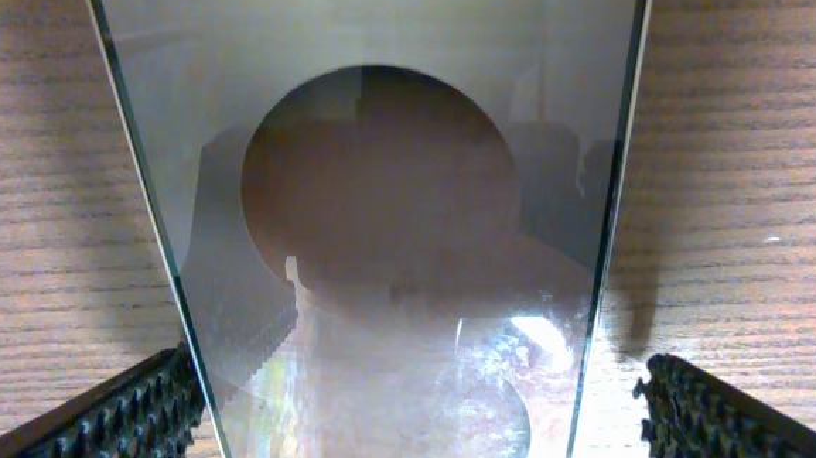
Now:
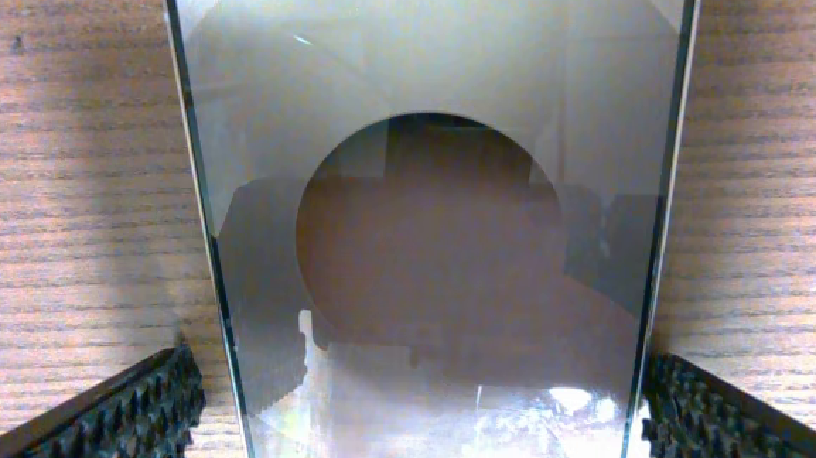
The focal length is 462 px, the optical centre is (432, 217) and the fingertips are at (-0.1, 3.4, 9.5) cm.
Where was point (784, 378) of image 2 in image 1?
[733, 324]
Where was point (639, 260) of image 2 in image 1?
[594, 217]
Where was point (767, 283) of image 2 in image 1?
[721, 236]
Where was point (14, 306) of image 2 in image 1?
out of view
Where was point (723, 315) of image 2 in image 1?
[678, 268]
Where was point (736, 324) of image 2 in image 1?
[690, 276]
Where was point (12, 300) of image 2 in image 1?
out of view
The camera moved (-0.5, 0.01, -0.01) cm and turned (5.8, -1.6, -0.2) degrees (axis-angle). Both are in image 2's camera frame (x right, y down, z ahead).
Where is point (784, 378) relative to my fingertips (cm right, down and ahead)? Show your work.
In image 1: (733, 324)
Lens distortion: small
Without the rotation = (733, 324) rotated by (-5.8, 1.6, 0.2) degrees = (761, 378)
Parallax in x = 761 - 784 = -23 px
Pixels from centre = 761 - 432 = 329 px
Depth = (focal length * move right - pixels from centre * move ahead) / parallax = (462 * (-0.5) - 329 * (-0.01)) / (-23) = (-231 - (-3.29)) / (-23) = -227.71 / (-23) = 9.9 cm
Right of the camera: about 7.7 cm
Down from the camera: about 3.5 cm
Offset = (right, down, depth) - fingertips = (7.7, 3.5, 9.9) - (-0.1, 3.4, 9.5) = (7.8, 0.1, 0.4) cm
Between the fingers? no
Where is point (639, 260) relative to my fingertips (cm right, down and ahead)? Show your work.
In image 1: (594, 217)
Lens distortion: small
Without the rotation = (594, 217) rotated by (-5.8, 1.6, 0.2) degrees = (609, 265)
Parallax in x = 609 - 639 = -30 px
Pixels from centre = 609 - 432 = 177 px
Depth = (focal length * move right - pixels from centre * move ahead) / parallax = (462 * (-0.5) - 177 * (-0.01)) / (-30) = (-231 - (-1.77)) / (-30) = -229.23 / (-30) = 7.6 cm
Right of the camera = (x - centre x) * depth / focal length = (639 - 432) * 7.6 / 462 = 3.4 cm
Down from the camera = (y - centre y) * depth / focal length = (260 - 217) * 7.6 / 462 = 0.7 cm
Offset = (right, down, depth) - fingertips = (3.4, 0.7, 7.6) - (-0.1, 3.4, 9.5) = (3.5, -2.7, -1.9) cm
Between the fingers? no
